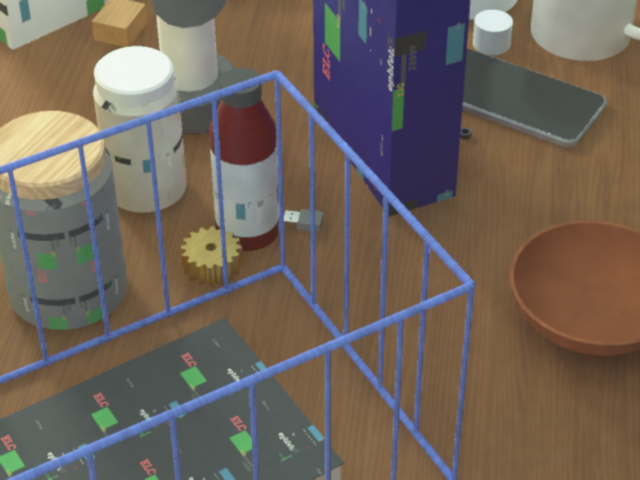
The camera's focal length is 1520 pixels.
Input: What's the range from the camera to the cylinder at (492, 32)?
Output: 1332 mm
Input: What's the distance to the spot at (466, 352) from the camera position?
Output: 914 mm
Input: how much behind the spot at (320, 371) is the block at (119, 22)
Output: 275 mm
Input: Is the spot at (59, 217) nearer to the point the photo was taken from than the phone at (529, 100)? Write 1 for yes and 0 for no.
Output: 1
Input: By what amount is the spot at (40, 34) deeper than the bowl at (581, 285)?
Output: 235 mm
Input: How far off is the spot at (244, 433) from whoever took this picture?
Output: 998 mm
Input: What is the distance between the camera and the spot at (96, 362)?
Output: 1085 mm
